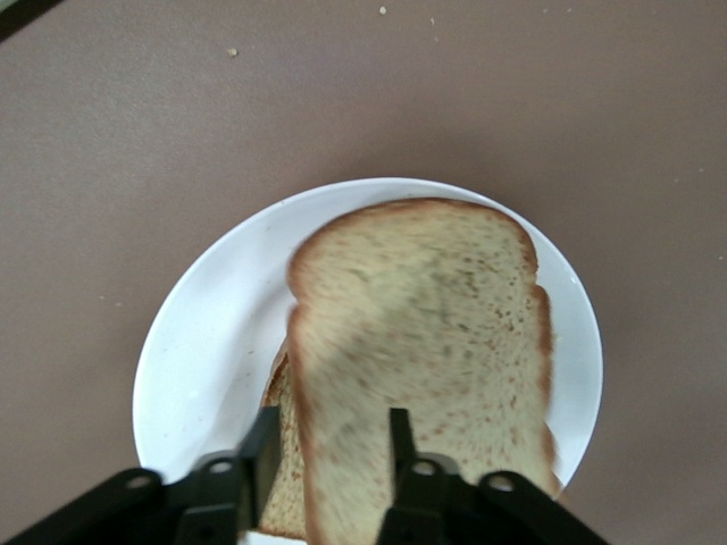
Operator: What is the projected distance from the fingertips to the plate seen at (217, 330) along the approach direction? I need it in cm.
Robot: roughly 3.9cm
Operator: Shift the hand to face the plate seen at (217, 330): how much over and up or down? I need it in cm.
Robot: left 5.6cm and up 3.0cm
